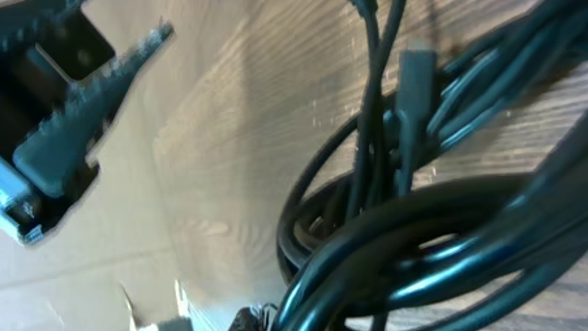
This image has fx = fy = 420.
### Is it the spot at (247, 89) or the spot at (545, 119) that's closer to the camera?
spot at (545, 119)

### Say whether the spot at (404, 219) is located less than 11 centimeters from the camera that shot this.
Yes

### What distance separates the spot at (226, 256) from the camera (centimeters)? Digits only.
50.7

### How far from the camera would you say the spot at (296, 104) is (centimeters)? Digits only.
27.7

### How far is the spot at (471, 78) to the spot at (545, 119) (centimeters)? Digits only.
2.8

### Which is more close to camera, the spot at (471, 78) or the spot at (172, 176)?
spot at (471, 78)

